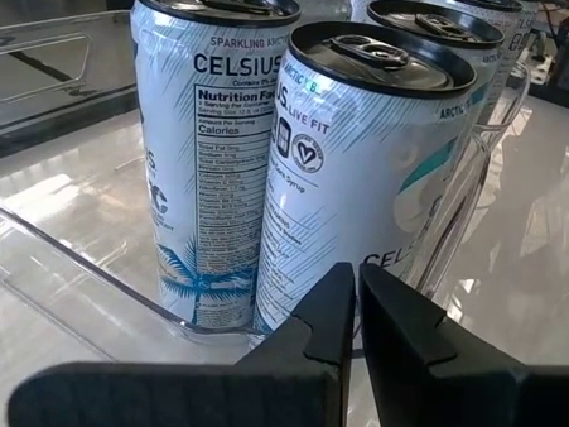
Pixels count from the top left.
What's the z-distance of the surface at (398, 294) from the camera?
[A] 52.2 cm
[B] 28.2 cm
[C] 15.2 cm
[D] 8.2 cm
[D]
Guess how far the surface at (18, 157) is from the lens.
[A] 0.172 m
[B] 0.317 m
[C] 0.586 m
[B]
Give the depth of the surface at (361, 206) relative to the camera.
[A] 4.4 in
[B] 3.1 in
[A]
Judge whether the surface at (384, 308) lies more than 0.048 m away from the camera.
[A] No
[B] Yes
[B]
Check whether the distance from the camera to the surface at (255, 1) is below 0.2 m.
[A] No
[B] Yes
[B]
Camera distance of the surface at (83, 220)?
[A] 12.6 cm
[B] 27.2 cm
[B]
